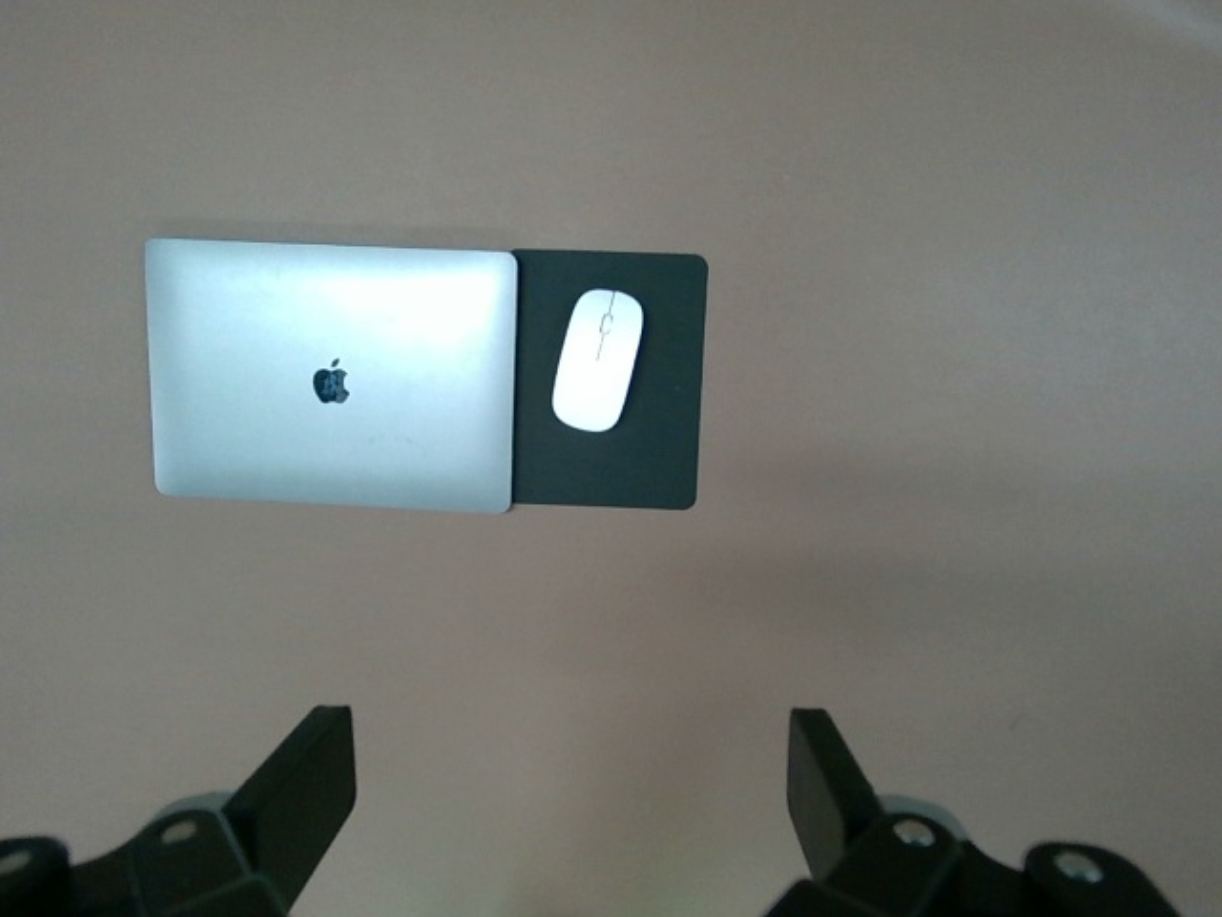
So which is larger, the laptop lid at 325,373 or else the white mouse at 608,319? the laptop lid
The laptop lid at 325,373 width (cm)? 20.8 cm
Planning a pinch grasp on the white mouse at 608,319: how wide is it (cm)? 5.8 cm
